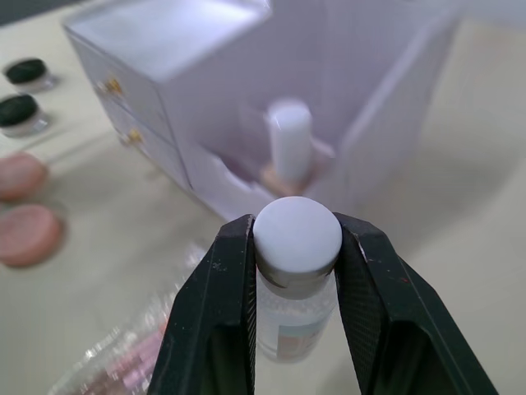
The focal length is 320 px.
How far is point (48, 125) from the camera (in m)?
0.40
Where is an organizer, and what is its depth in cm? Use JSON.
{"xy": [196, 69], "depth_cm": 21.8}
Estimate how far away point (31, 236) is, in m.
0.28
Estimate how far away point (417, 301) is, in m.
0.06
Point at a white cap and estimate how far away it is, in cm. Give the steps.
Position in the image: (297, 230)
Edge pixels: (297, 197), (297, 298)
Size in pixels = 298 − 197 = 101 px
Real size ≈ 2.8 cm
Distance from the camera = focal length × real size / size in pixels = 320 × 2.8 / 101 = 8.9 cm
